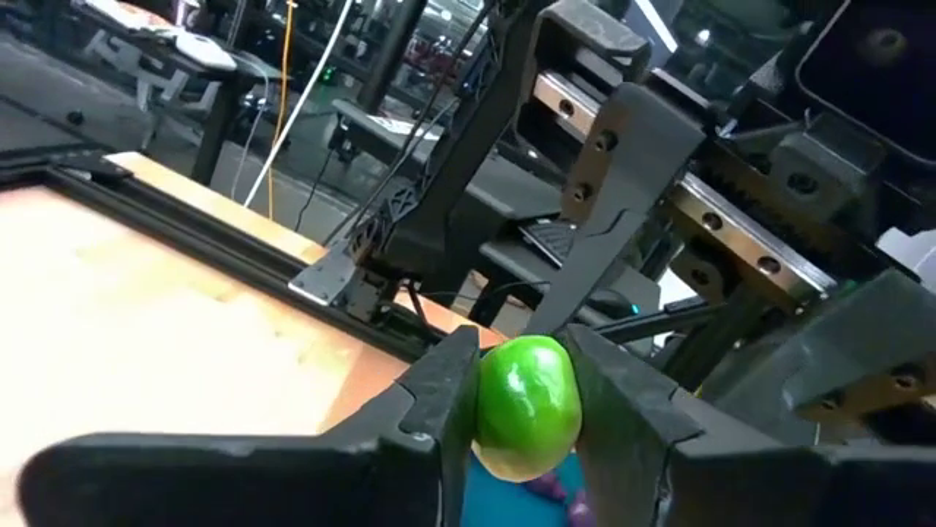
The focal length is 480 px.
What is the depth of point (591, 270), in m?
0.126
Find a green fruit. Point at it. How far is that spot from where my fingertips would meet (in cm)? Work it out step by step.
Where the fingertips would meet: at (516, 351), depth ≈ 11.0 cm
Green fruit: at (528, 390), depth ≈ 9.0 cm
Ahead = object depth - fingertip depth = 9.0 - 11.0 = -2.0 cm
Right of the fingertips ≈ 0.1 cm
Down from the fingertips ≈ 0.4 cm
Straight-line distance = √(ahead² + right² + down²) = √((-2.0)² + 0.1² + 0.4²) = 2.0 cm
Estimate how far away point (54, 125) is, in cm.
201.4
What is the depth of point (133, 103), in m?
2.557
